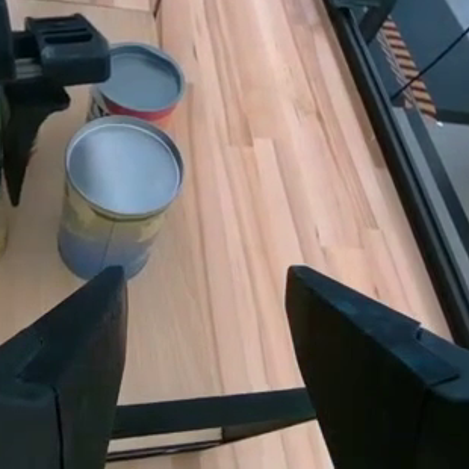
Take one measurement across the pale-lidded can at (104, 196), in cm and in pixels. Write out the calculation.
True size ≈ 6.0 cm
Edge pixels: (64, 193), (171, 203)
Apparent size = √((171 - 64)² + (203 - 193)²) = 107 px
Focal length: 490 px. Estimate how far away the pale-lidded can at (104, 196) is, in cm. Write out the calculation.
Distance = focal length · true size / apparent size = 490 · 6.0 / 107 = 27.5 cm
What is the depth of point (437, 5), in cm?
260.9
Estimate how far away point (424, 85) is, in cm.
216.3
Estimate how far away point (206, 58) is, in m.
0.56
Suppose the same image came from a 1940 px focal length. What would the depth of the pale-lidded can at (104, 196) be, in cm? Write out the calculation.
Distance = focal length · true size / apparent size = 1940 · 6.0 / 107 = 108.8 cm
